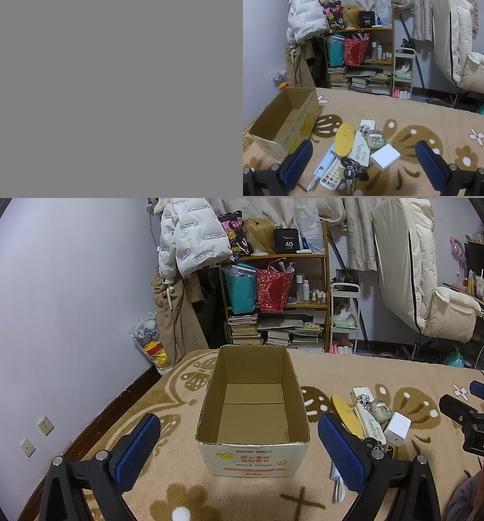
The camera is separated from the white trolley located at x=403, y=70 by 1.063 meters.
The spot at pixel x=464, y=86 and the blanket located at x=442, y=124 differ in depth, and the closer of them is the blanket located at x=442, y=124.
The distance from the camera to the spot at pixel x=463, y=138 is 0.295 meters.
The estimated depth of the spot at pixel x=327, y=129 from the camera is 0.377 meters.
